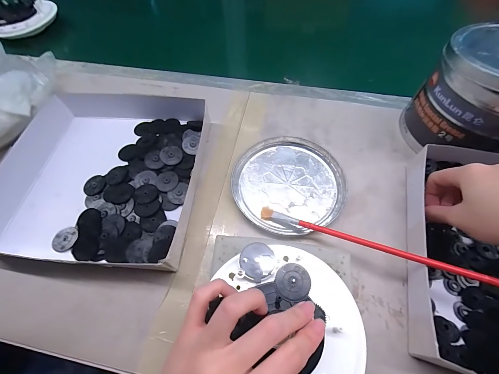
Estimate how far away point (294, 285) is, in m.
0.187
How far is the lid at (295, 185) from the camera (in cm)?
29.0
